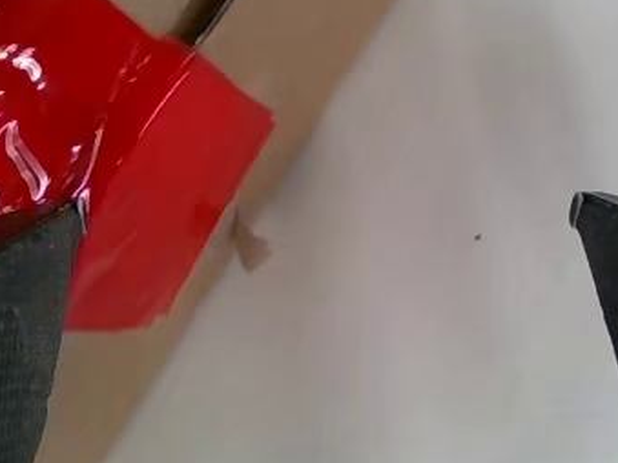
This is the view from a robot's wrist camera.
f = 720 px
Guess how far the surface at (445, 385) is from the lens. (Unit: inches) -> About 5.4 in.
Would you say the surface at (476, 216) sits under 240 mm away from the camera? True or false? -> True.
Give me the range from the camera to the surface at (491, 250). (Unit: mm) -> About 138 mm.
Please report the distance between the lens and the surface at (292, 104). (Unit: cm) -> About 13.7 cm.
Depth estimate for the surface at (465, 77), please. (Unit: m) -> About 0.147 m.
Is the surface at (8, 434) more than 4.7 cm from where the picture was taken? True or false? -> True.
